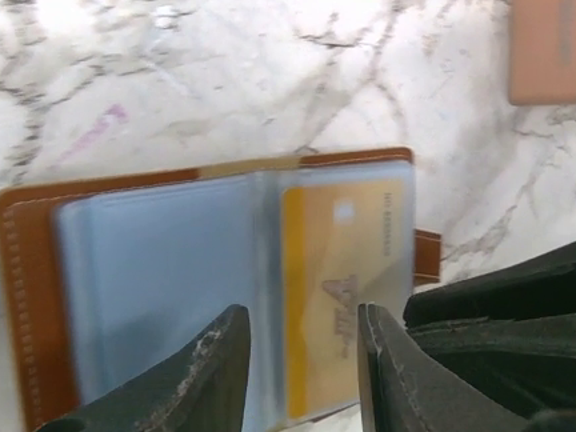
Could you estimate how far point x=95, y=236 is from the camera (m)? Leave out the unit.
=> 0.152
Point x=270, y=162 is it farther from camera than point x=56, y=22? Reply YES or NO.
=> YES
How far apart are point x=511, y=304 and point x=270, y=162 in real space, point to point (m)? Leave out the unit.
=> 0.093
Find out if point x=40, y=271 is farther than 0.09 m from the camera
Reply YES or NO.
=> YES
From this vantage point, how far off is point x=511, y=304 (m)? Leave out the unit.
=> 0.173
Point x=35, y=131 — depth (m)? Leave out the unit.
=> 0.160
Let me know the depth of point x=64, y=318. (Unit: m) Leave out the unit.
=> 0.155
